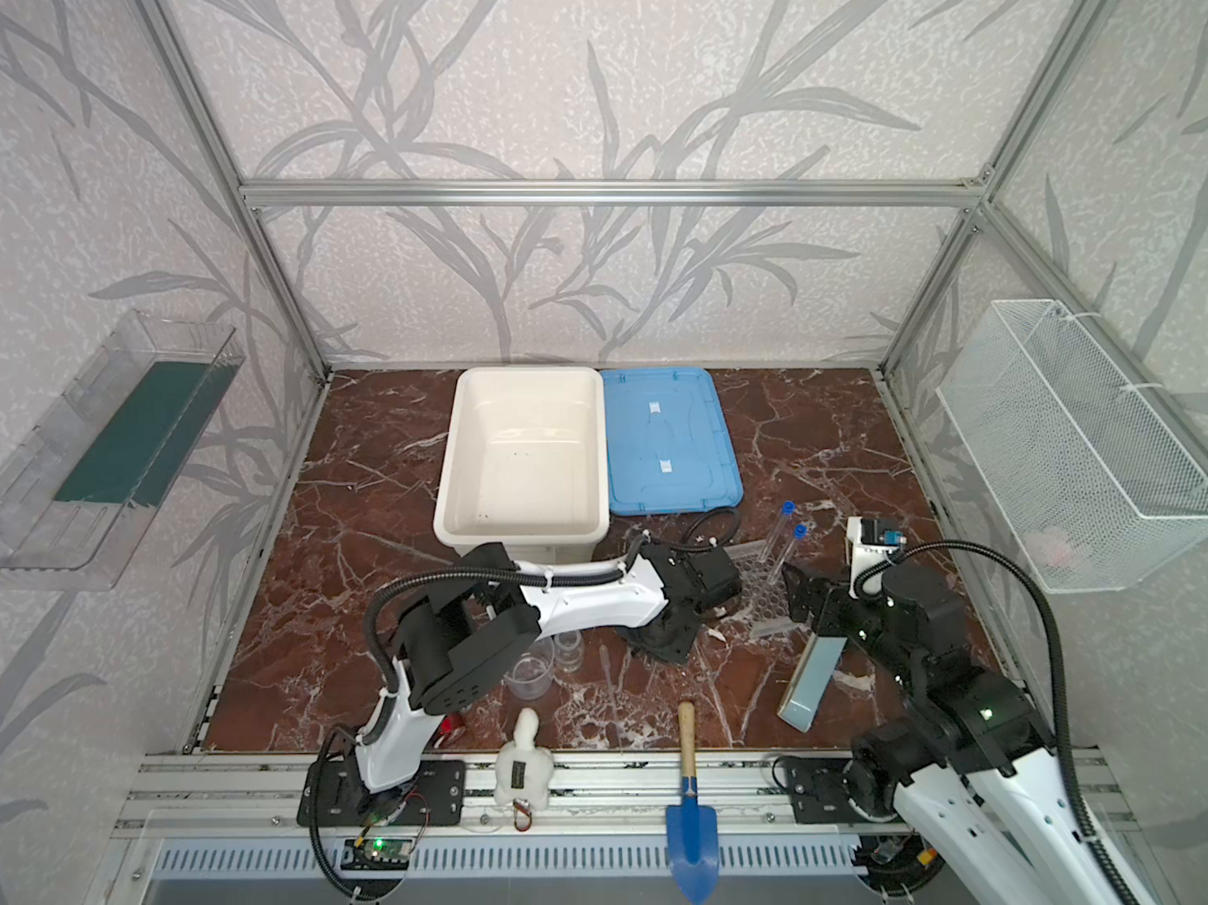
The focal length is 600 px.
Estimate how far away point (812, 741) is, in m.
0.80
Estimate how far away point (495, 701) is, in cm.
82.9
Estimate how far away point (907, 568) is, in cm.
59.2
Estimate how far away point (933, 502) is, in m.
1.06
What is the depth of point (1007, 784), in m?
0.49
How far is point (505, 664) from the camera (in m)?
0.49
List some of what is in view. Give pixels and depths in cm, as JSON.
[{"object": "blue plastic bin lid", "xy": [684, 461], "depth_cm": 108.0}, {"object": "white plastic figurine", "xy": [523, 769], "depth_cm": 73.7}]
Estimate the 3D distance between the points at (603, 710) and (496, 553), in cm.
42.4
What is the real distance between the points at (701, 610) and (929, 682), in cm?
24.1
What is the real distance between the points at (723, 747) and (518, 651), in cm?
45.9
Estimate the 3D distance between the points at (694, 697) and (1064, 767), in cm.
42.8
